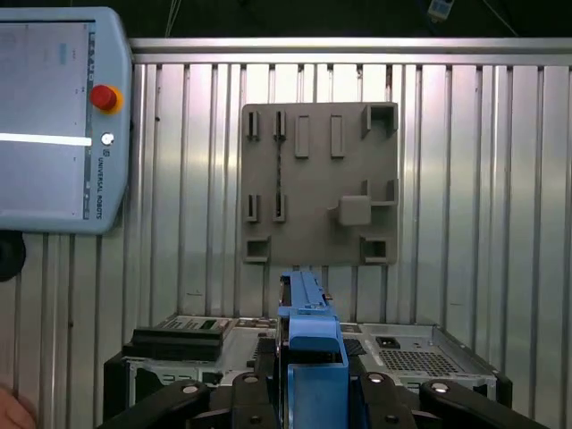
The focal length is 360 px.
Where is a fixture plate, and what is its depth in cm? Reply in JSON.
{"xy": [322, 179], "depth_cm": 47.3}
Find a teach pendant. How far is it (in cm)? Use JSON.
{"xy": [54, 125], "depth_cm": 46.7}
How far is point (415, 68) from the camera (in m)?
0.475
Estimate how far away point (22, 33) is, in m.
0.469
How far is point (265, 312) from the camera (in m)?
0.483
